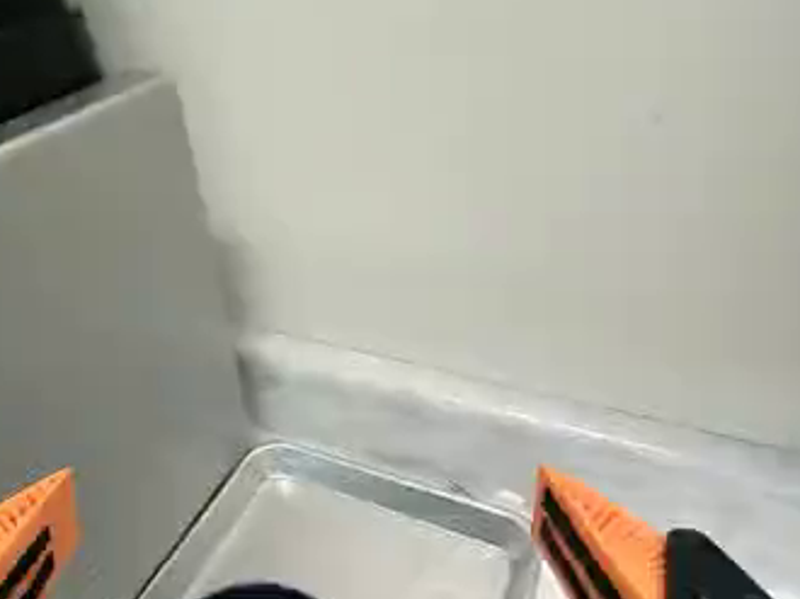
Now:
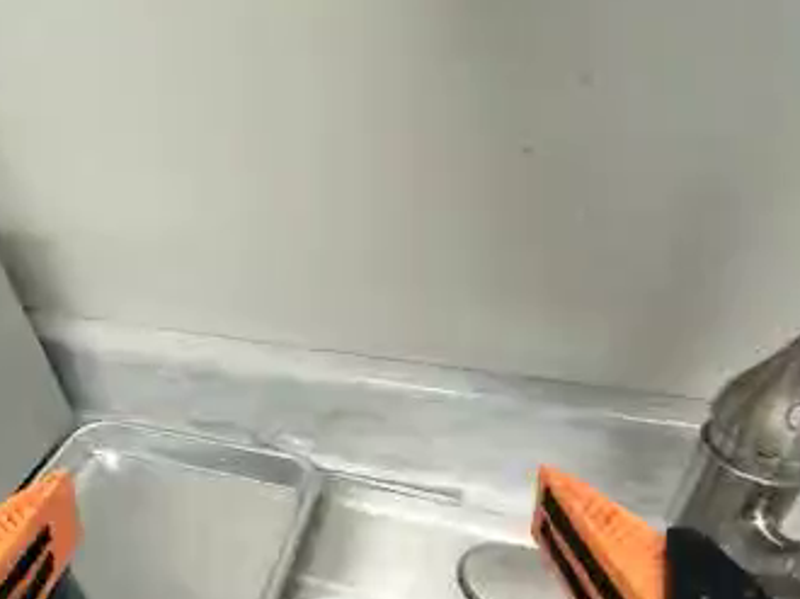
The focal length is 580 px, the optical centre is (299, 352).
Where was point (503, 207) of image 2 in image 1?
out of view
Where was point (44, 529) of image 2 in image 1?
on the gripper
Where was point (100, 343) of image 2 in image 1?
[293, 361]
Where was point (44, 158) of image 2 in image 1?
[267, 160]
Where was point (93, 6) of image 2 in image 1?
out of view
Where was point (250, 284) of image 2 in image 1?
[480, 316]
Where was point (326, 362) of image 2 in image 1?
[557, 411]
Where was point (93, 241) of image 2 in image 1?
[301, 252]
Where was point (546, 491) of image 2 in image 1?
on the gripper
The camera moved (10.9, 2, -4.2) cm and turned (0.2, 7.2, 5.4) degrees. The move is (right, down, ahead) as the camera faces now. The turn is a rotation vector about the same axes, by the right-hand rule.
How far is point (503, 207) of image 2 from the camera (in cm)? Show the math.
In image 1: out of view, so can't triangulate
Depth ~ 35.4 cm
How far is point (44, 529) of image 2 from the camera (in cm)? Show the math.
In image 1: it moves with the camera, so can't triangulate
Depth ~ 15.8 cm
